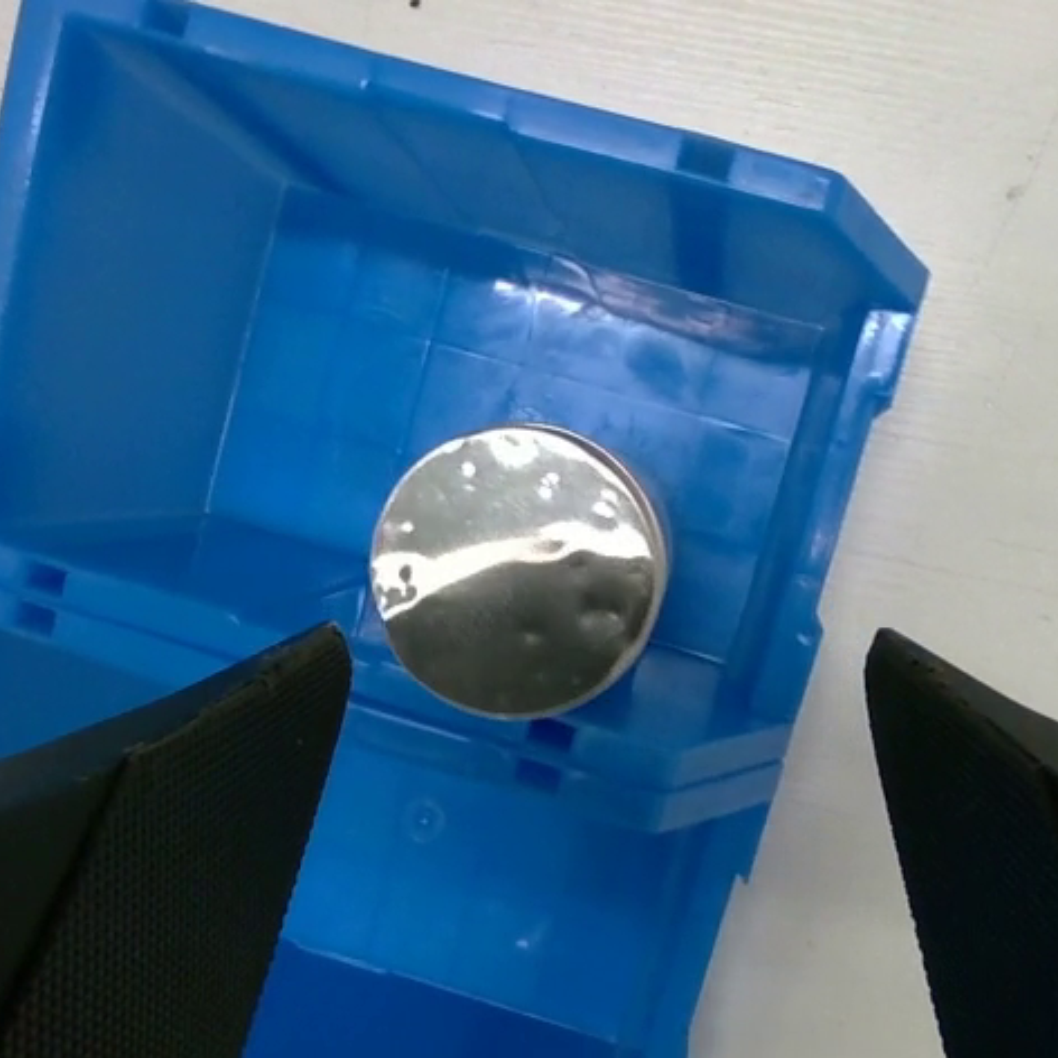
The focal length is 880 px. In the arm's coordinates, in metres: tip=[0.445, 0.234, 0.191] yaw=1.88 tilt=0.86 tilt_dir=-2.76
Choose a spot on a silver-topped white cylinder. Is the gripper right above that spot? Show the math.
Silver-topped white cylinder: at (521, 572)
Spot straight below the gripper: (617, 635)
Gap right in the picture: about -0.018 m
Gap up in the picture: about 0.011 m
Picture right, in the arm's axes = (cos(yaw), sin(yaw)) = (cos(1.88), sin(1.88)) = (-0.304, 0.953)
Picture up, in the arm's axes = (-sin(yaw), cos(yaw)) = (-0.953, -0.304)
Move = gap right * picture right + gap up * picture up = -0.018 * (-0.304, 0.953) + 0.011 * (-0.953, -0.304) = (-0.005, -0.020) m
New position = tip + move = (0.445, 0.234) + (-0.005, -0.020) = (0.440, 0.214) m
Length of the move = sqrt((-0.005)^2 + (-0.020)^2) = 0.021 m
Lined up (within 0.02 m)? 0.021 >= 0.02, so no
